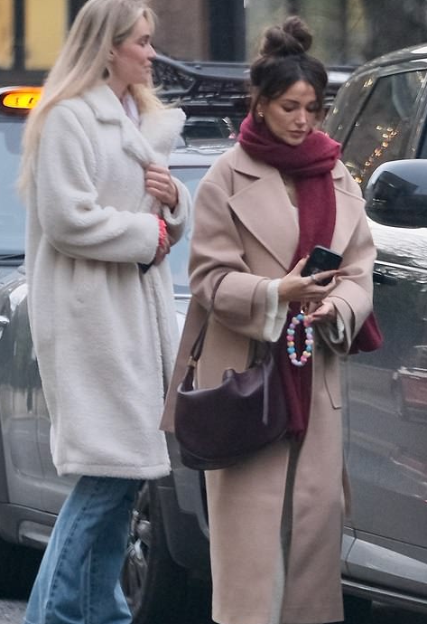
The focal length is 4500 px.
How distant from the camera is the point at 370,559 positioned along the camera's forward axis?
11903mm

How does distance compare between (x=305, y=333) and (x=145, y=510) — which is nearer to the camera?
(x=305, y=333)

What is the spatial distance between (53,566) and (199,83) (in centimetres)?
790

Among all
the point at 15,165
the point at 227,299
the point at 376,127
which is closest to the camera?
the point at 227,299

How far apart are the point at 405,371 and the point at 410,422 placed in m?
0.16

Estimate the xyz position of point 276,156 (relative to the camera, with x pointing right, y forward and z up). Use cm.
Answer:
(16, 1127, 39)

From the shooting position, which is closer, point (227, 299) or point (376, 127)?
point (227, 299)

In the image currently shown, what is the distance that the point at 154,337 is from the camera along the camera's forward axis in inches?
467

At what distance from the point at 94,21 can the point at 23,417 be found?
437 cm

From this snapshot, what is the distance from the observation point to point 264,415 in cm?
1099

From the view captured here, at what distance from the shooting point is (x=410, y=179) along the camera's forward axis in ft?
37.6

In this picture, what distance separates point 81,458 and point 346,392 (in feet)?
2.91

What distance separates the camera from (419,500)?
11349 millimetres

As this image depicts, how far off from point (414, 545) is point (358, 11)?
44.4 metres

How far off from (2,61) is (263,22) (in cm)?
439

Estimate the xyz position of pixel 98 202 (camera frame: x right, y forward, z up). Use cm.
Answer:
(-30, 1181, 29)

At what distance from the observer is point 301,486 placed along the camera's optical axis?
11255 mm

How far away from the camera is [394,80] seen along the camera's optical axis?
13450mm

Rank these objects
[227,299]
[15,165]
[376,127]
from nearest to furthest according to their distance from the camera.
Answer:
[227,299], [376,127], [15,165]

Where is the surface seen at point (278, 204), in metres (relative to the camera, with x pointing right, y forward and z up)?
(0.16, 11.28, 0.27)

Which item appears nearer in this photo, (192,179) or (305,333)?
(305,333)

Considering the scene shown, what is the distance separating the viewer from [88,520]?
1179 cm

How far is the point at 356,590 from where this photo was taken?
12.1 m
